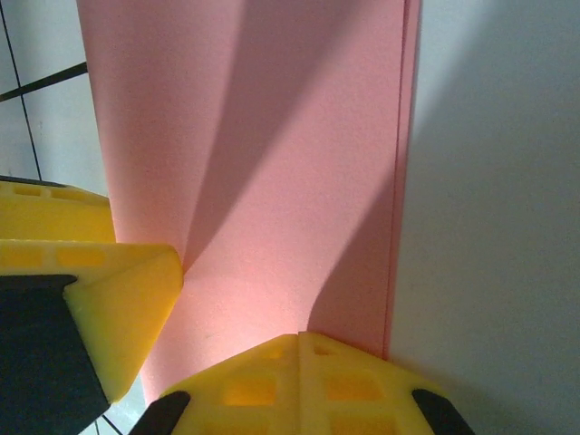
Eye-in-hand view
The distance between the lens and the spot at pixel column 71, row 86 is 15.0 centimeters.
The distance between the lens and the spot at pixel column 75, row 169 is 16.7 centimeters.
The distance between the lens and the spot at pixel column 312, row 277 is 8.7 centimeters.
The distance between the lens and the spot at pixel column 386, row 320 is 7.6 centimeters.
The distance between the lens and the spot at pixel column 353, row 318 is 8.2 centimeters.
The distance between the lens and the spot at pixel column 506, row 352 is 6.2 centimeters.
